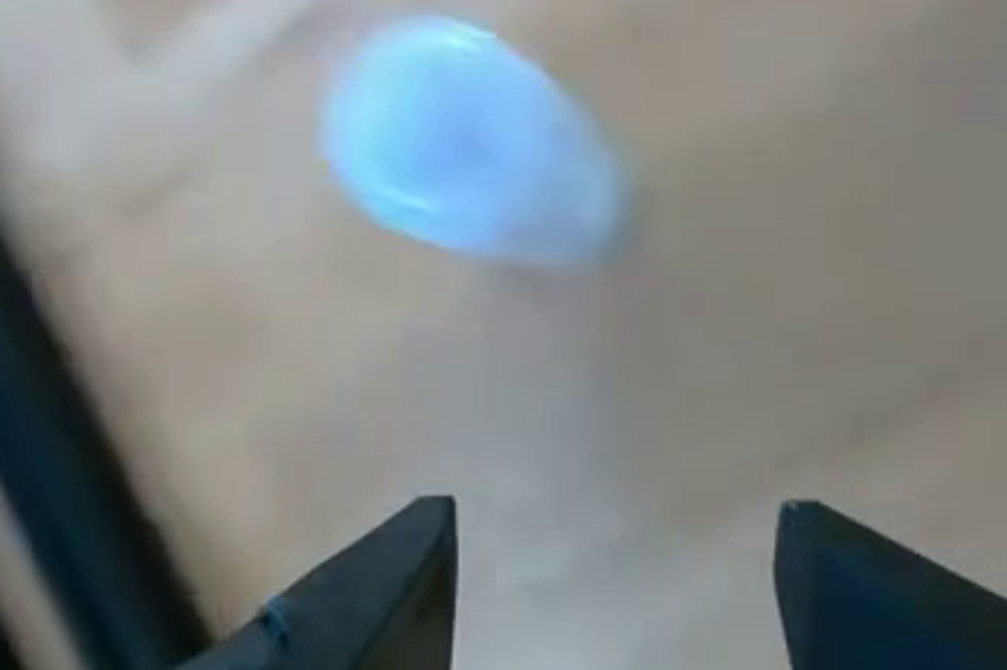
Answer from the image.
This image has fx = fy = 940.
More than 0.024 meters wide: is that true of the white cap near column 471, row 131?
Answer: yep
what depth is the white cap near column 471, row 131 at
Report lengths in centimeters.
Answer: 20.2 centimeters
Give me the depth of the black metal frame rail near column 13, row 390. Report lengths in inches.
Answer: 8.8 inches
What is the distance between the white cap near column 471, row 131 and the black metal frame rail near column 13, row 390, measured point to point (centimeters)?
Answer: 12.6 centimeters
